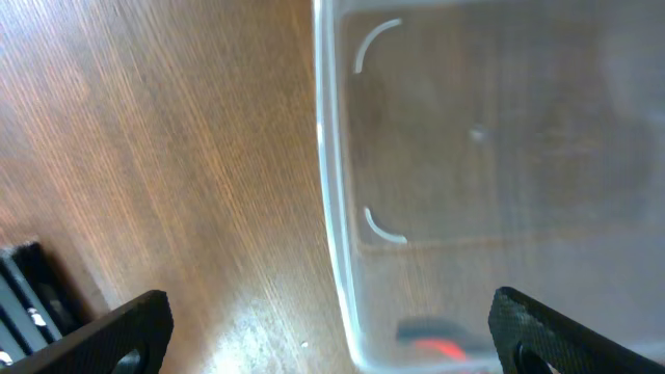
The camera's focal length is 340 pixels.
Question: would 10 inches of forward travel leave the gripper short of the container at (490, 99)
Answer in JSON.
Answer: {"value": false}

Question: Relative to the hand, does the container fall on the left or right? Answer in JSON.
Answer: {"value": "right"}

